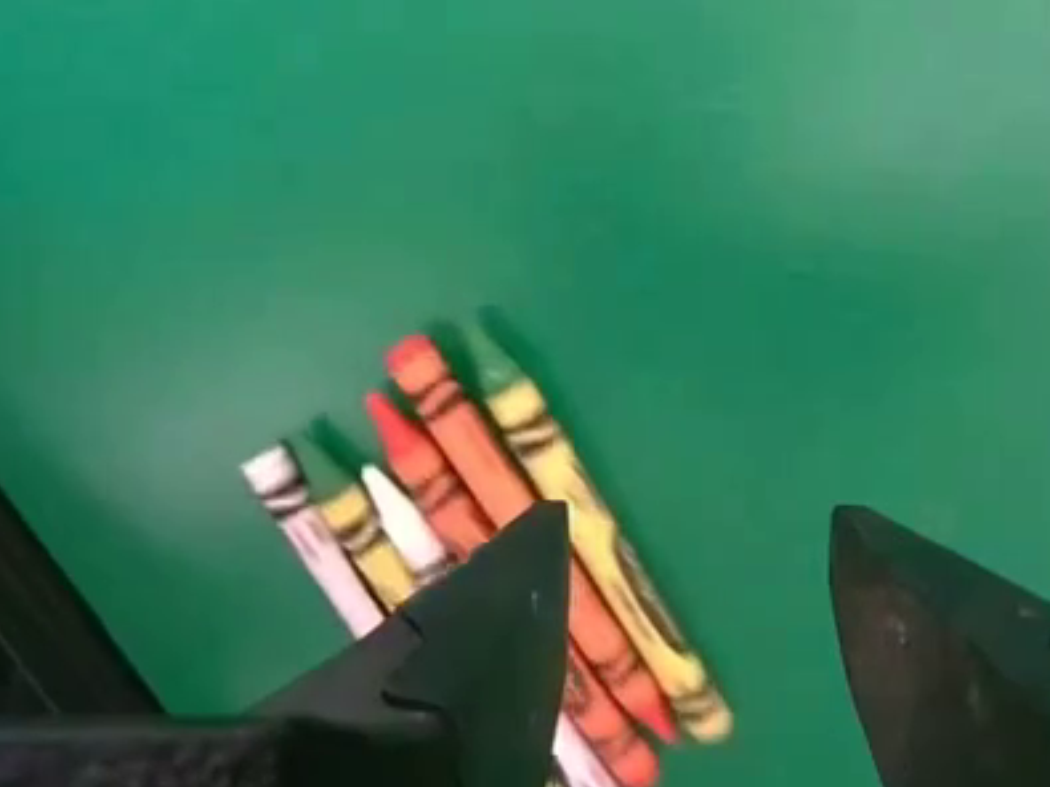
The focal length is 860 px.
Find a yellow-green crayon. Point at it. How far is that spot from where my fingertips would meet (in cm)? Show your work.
Where the fingertips would meet: pixel (704, 541), depth ≈ 11.0 cm
Yellow-green crayon: pixel (538, 440), depth ≈ 14.8 cm
Forward = object depth − fingertip depth = 14.8 − 11.0 = 3.8 cm
Right of the fingertips ≈ -2.5 cm
Down from the fingertips ≈ -1.1 cm
Straight-line distance = √(forward² + right² + down²) = √(3.8² + (-2.5)² + (-1.1)²) = 4.7 cm
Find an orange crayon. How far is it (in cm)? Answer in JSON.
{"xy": [501, 490], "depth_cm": 14.9}
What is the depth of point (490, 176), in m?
0.141
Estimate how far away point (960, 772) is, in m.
0.073
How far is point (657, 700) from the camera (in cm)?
16.3
